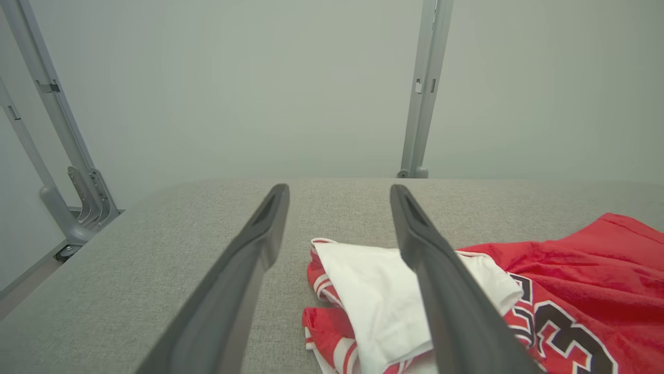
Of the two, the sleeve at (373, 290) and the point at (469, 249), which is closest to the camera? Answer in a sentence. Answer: Comparing how far the sleeve at (373, 290) and the point at (469, 249) are from the camera, the nearer is the sleeve at (373, 290).
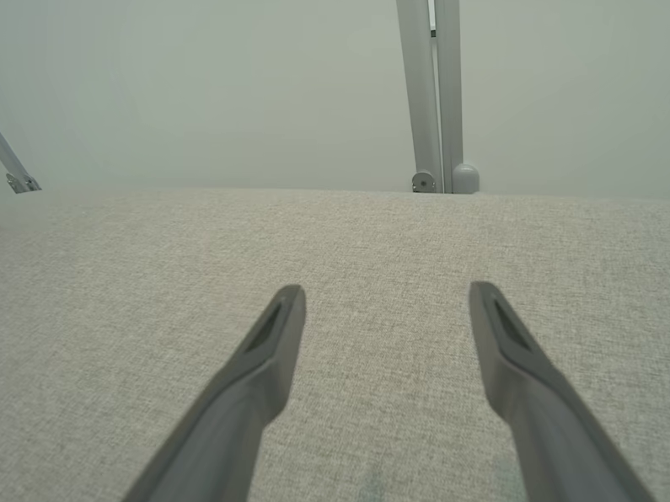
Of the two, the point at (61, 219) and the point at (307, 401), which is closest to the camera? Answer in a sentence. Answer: Comparing how far the point at (61, 219) and the point at (307, 401) are from the camera, the nearer is the point at (307, 401).
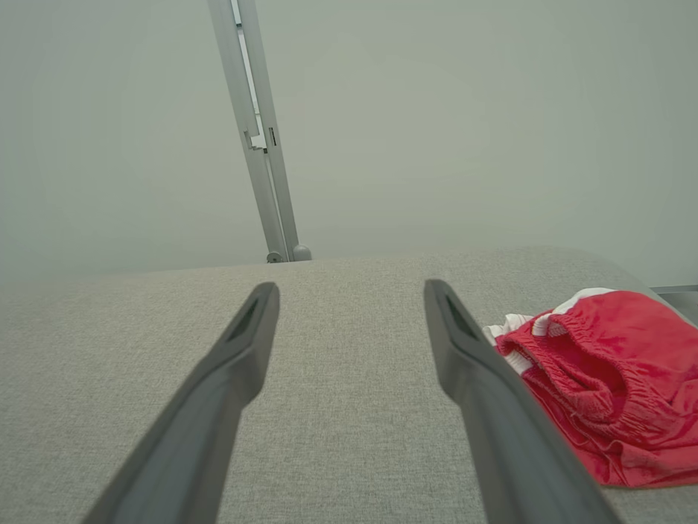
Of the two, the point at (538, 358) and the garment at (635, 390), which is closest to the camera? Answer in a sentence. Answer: Comparing how far the point at (538, 358) and the garment at (635, 390) are from the camera, the nearer is the garment at (635, 390).
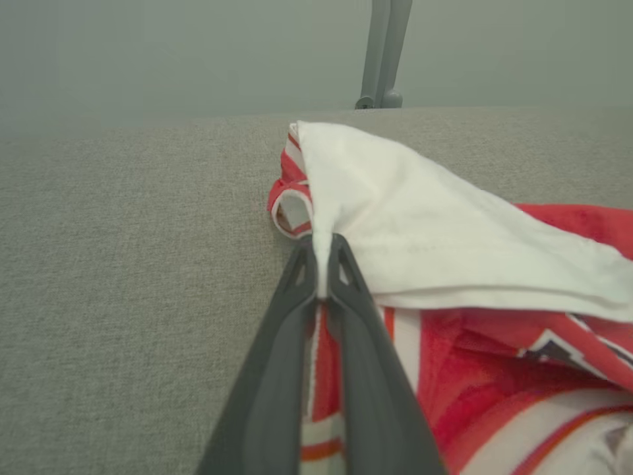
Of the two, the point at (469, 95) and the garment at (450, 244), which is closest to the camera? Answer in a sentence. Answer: Comparing how far the point at (469, 95) and the garment at (450, 244) are from the camera, the nearer is the garment at (450, 244).
